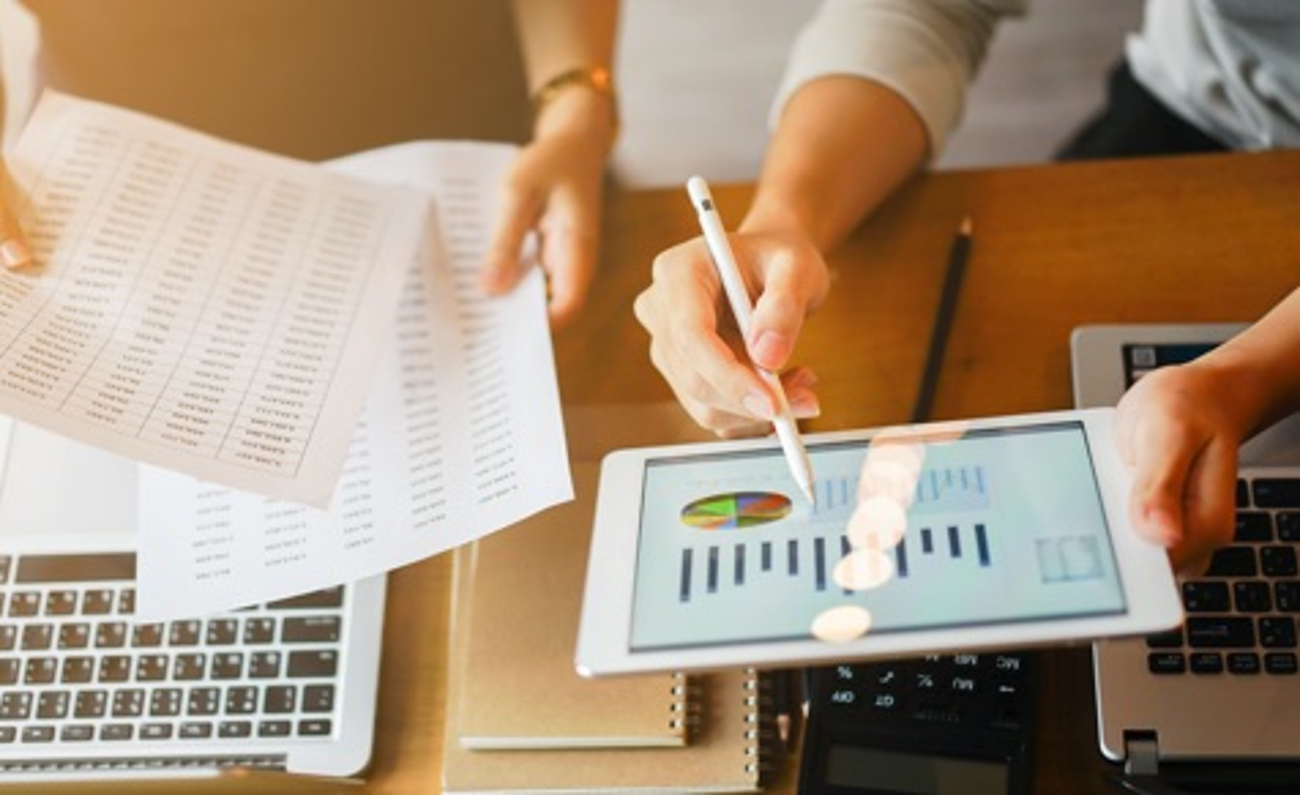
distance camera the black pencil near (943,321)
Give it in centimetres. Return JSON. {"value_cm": 97.9}
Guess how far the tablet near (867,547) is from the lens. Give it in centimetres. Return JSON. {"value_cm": 79.7}
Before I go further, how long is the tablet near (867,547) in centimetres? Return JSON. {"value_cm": 22.3}
